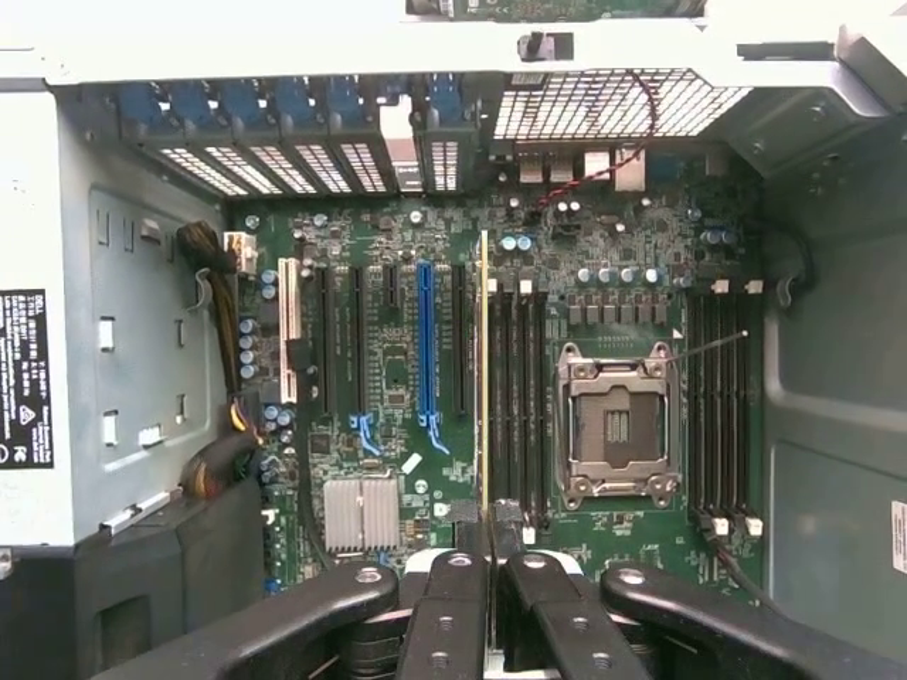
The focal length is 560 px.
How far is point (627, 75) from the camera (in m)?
0.231
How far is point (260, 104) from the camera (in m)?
0.227
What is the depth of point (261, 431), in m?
0.340
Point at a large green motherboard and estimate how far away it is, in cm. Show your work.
Position in the image: (610, 276)
Edge pixels: (245, 376), (760, 372)
Size in the image = √((760 − 245)² + (376 − 372)²) = 515 px
True size ≈ 31.7 cm
Distance from the camera = focal length × true size / size in the image = 560 × 31.7 / 515 = 34.5 cm
